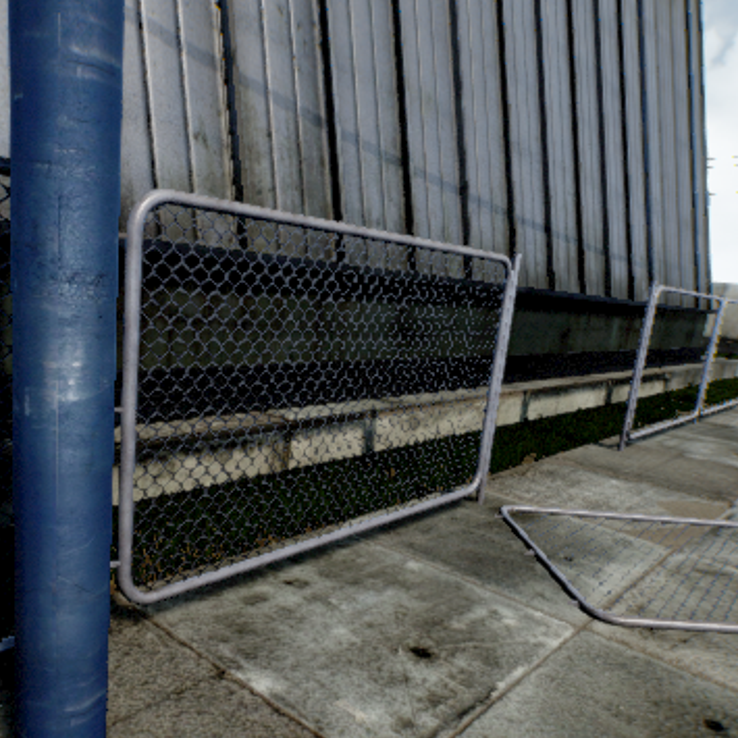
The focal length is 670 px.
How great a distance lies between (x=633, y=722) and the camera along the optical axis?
3.02 m

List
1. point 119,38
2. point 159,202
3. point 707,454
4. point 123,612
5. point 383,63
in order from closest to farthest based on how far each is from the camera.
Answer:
point 119,38 < point 159,202 < point 123,612 < point 383,63 < point 707,454

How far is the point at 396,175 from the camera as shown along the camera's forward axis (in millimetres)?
8827

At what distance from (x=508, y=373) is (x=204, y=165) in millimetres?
6713

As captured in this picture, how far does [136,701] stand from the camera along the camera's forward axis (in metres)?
2.70

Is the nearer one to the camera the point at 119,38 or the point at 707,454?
the point at 119,38

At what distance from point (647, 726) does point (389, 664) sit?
121 cm

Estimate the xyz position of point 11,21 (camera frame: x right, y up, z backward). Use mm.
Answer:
(-974, 930, -1838)

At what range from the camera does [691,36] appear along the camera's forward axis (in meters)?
21.0

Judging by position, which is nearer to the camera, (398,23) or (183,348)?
(183,348)

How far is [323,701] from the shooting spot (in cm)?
287

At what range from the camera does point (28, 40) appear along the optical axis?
180cm

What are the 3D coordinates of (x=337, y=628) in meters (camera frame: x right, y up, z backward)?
(-0.18, -1.43, -3.52)

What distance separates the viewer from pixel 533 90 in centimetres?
1223

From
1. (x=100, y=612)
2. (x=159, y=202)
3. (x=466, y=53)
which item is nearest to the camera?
(x=100, y=612)

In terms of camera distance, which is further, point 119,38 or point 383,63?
point 383,63

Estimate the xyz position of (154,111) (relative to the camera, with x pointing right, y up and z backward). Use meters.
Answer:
(-1.91, 2.24, -6.00)

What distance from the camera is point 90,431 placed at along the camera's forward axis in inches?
77.7

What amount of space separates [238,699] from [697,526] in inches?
187

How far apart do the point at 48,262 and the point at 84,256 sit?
0.10m

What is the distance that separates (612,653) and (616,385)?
10.6 meters

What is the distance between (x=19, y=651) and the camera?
80.7 inches

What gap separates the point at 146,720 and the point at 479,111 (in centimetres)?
1000
